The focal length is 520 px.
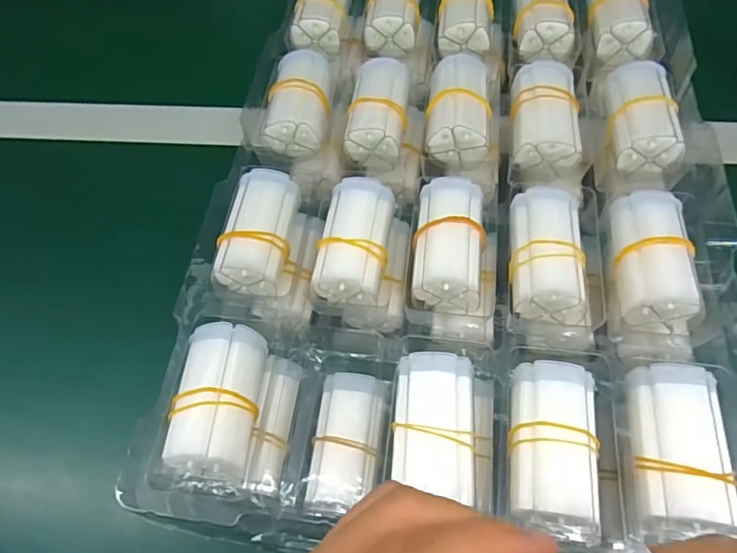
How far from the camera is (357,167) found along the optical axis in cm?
33.9

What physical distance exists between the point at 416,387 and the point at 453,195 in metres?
0.108

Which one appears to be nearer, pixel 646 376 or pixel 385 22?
pixel 646 376

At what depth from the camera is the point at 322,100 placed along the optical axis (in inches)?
13.18

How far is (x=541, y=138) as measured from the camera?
0.299 meters

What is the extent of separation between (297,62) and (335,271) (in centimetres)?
16.3

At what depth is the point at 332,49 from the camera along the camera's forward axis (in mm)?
380

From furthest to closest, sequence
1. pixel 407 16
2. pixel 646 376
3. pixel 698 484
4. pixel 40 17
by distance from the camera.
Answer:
pixel 40 17 → pixel 407 16 → pixel 646 376 → pixel 698 484

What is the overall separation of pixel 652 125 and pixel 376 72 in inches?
6.50

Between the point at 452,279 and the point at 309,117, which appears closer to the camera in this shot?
the point at 452,279

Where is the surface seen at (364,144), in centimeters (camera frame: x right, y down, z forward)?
(-0.2, -7.9, 31.4)

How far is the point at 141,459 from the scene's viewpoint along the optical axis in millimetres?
232

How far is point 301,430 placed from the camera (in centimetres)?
27.0

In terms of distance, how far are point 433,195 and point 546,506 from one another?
160 millimetres

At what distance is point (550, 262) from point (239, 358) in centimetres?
15.9

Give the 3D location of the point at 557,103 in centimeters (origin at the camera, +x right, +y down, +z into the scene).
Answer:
(11.1, -10.2, 30.8)

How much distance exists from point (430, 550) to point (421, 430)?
0.093 m

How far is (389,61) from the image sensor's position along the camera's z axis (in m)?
0.335

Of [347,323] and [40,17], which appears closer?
[347,323]

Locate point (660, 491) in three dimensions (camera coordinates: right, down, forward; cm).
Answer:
(11.9, 8.7, 21.2)

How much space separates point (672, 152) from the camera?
0.296 metres

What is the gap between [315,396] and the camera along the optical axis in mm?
279

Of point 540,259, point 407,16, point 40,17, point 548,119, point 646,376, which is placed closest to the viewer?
point 646,376
